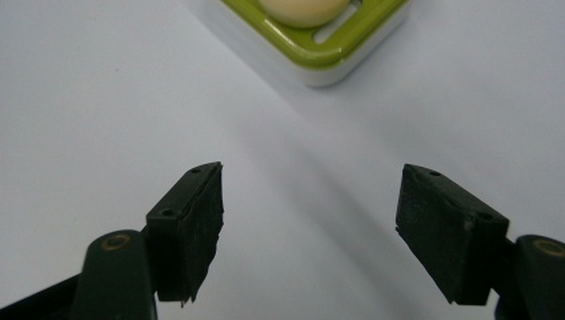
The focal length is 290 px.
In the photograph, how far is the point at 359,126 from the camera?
0.175 meters

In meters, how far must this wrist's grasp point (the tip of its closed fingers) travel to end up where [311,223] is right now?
0.062

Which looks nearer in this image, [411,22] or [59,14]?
[411,22]

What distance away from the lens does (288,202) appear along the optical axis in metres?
0.171

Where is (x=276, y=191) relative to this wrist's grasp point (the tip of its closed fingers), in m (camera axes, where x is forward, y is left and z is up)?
(0.061, 0.012, -0.012)

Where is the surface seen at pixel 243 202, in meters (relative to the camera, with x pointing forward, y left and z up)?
(0.175, 0.023, -0.026)

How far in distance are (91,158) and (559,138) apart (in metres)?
0.286

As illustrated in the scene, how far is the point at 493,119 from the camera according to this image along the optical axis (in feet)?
0.543

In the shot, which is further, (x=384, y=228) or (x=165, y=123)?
(x=165, y=123)

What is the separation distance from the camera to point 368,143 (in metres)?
0.172

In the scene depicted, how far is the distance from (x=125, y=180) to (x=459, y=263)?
7.45 inches

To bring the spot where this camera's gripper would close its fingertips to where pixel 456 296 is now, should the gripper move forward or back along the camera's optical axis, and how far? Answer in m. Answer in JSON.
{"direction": "back", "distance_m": 0.041}

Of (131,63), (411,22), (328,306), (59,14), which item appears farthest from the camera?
(59,14)

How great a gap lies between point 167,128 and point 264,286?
11.7 cm

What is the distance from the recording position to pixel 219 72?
7.64 inches

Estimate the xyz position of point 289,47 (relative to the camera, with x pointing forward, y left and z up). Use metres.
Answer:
(0.153, -0.004, 0.059)

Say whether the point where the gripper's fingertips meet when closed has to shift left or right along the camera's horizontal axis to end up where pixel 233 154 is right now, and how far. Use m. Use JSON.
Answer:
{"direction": "left", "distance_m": 0.039}

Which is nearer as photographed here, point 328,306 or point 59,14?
point 328,306

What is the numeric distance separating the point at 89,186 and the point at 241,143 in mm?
108

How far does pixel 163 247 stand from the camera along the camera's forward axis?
65 mm

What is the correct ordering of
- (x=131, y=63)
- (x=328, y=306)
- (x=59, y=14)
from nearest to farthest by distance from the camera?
(x=328, y=306) < (x=131, y=63) < (x=59, y=14)

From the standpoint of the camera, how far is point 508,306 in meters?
0.063

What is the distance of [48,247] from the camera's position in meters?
0.190

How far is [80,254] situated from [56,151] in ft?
0.245

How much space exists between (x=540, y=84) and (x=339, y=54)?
0.121m

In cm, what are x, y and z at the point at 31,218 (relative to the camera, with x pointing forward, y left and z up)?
(19.6, 17.1, -4.0)

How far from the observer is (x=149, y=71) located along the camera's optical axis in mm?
203
